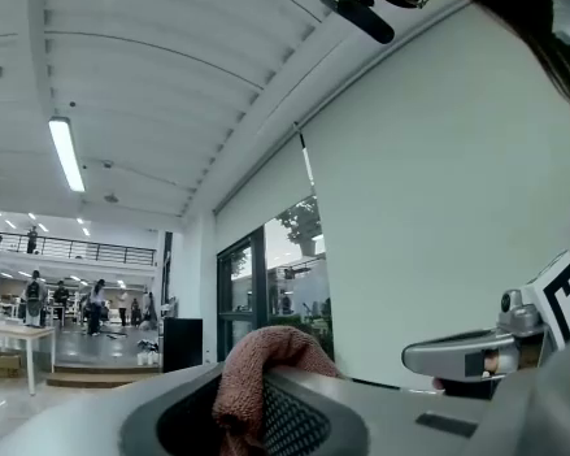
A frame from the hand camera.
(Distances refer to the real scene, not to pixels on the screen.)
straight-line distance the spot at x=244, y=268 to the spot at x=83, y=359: 324 cm
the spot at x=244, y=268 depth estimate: 215 cm
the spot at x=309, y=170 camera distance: 154 cm
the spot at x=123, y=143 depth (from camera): 174 cm
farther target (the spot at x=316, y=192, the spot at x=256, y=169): the spot at x=256, y=169
